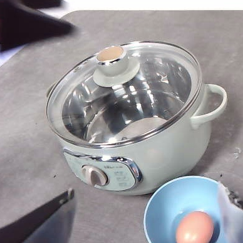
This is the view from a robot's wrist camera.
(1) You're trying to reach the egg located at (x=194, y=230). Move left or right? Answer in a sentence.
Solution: With the gripper as reference, the egg located at (x=194, y=230) sits to the right.
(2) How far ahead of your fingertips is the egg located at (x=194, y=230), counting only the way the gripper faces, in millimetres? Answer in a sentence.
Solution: The forward offset of the egg located at (x=194, y=230) from the gripper's fingertips along the gripper's pointing direction is 174mm.
